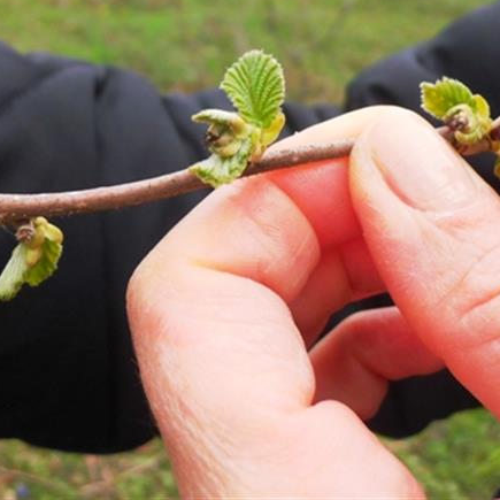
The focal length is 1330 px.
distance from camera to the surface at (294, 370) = 22 cm
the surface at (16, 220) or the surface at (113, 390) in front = the surface at (16, 220)
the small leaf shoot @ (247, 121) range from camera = 22 cm
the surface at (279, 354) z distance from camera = 22 cm
